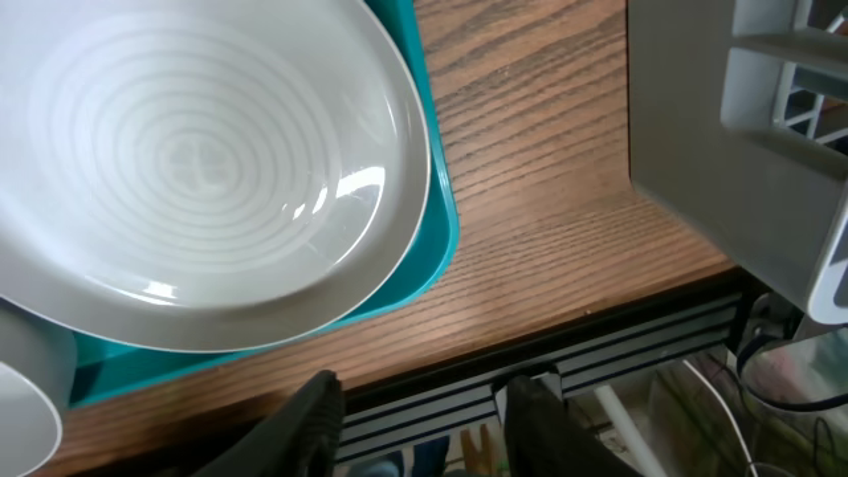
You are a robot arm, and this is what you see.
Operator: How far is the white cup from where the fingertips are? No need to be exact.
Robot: 18 cm
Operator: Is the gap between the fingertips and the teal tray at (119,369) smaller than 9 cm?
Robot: No
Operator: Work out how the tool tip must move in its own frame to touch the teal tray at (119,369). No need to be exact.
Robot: 16 cm to the left; 9 cm down; 10 cm forward
